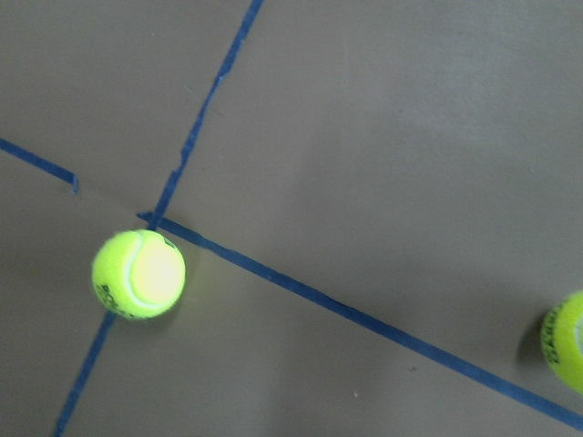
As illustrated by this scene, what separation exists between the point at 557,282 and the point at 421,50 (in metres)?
0.21

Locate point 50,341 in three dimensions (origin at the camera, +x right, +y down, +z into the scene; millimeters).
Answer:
(-218, 112, 378)

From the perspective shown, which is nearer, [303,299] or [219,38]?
[303,299]

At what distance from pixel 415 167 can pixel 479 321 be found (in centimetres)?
12.8

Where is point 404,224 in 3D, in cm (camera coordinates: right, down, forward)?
(8.9, 0.6, 33.5)

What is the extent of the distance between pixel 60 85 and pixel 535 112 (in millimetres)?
423

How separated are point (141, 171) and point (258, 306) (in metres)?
0.16

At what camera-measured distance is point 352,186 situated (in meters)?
0.35

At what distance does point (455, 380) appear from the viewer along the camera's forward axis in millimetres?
316

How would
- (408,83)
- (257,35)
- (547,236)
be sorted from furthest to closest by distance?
(257,35), (408,83), (547,236)

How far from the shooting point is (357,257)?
0.34 metres

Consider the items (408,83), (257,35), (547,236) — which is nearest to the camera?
(547,236)

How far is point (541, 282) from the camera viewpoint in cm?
31.3

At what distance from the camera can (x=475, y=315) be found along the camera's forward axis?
1.045ft

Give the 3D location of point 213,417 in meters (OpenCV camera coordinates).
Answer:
(-0.064, 0.164, 0.343)

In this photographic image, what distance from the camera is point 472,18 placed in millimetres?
344

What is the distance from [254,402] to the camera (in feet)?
1.11

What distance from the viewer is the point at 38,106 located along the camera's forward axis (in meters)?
0.41

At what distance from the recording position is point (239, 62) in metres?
0.38

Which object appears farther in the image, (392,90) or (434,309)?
(392,90)

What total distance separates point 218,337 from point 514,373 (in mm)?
229

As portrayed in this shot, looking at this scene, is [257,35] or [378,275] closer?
[378,275]

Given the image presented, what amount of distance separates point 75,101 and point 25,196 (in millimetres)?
102
